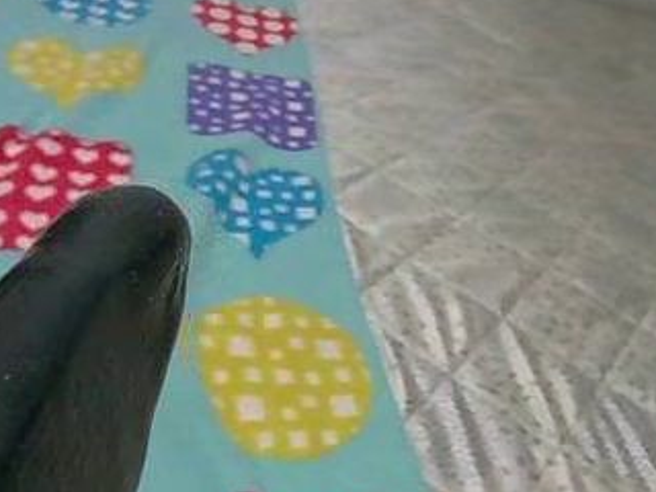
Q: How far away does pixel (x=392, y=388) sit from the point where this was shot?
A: 24.0 inches or so.
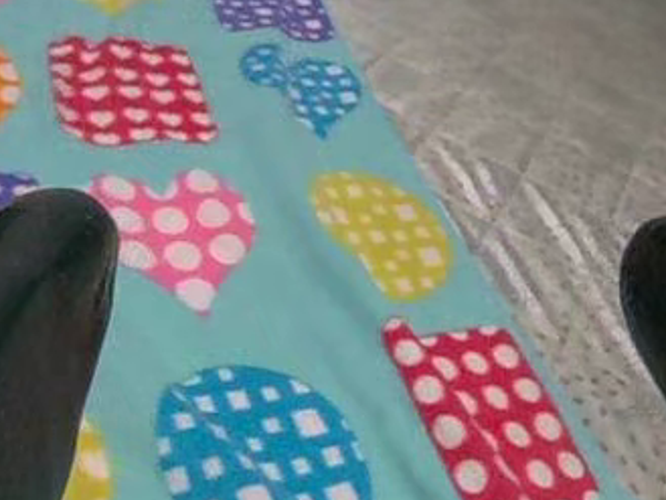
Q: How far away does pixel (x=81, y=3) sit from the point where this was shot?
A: 29.9 inches or so.
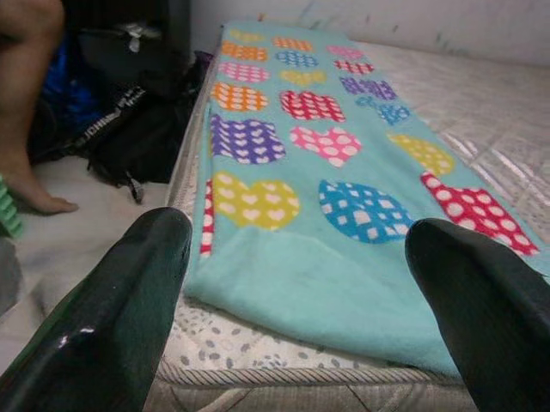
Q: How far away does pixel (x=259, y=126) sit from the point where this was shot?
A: 24.3 inches or so.
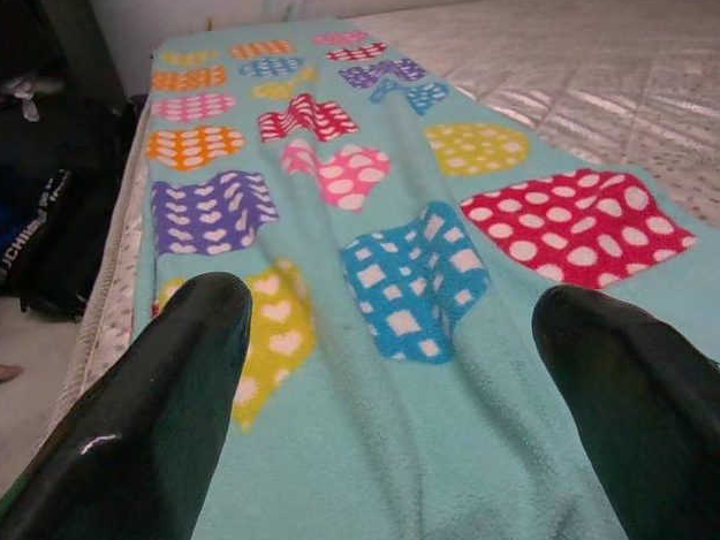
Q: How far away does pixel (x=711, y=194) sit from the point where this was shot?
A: 15.7 inches or so.
